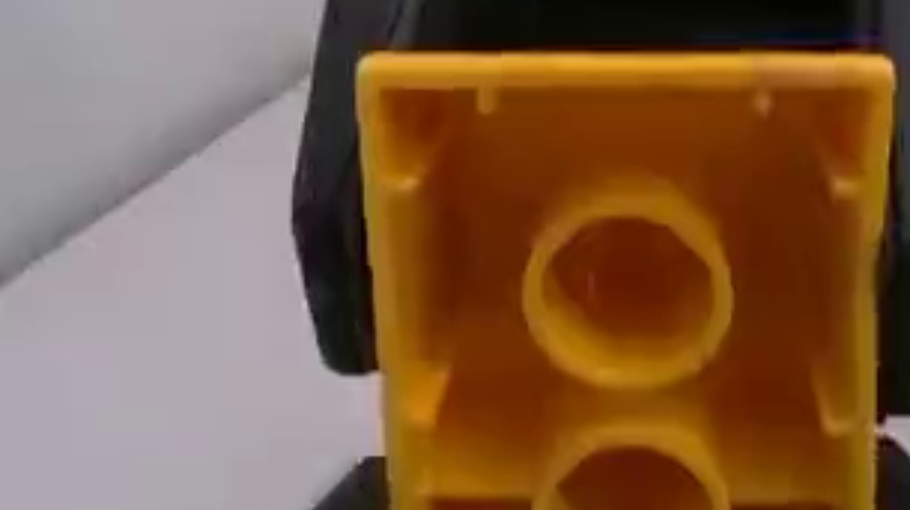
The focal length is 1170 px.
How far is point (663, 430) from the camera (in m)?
0.075
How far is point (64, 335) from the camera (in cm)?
44.5
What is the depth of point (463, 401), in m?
0.080
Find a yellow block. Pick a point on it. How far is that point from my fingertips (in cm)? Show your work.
Where the fingertips would meet: at (628, 508), depth ≈ 9.5 cm
Yellow block: at (628, 240), depth ≈ 7.8 cm
Forward = object depth - fingertip depth = 7.8 - 9.5 = -1.7 cm
Right of the fingertips ≈ 0.0 cm
Down from the fingertips ≈ -2.4 cm
Straight-line distance = √(forward² + right² + down²) = √((-1.7)² + 0.0² + (-2.4)²) = 2.9 cm
